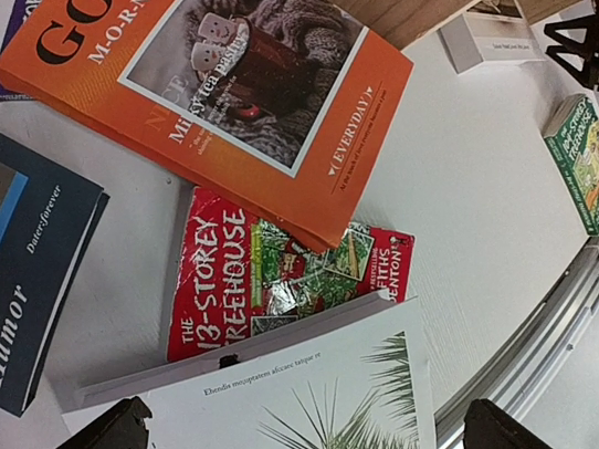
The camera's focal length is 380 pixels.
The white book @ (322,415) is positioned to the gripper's right.
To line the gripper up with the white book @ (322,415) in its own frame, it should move 1.0 cm right and 14.2 cm down.
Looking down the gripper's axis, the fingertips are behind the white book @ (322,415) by 11.1 cm.
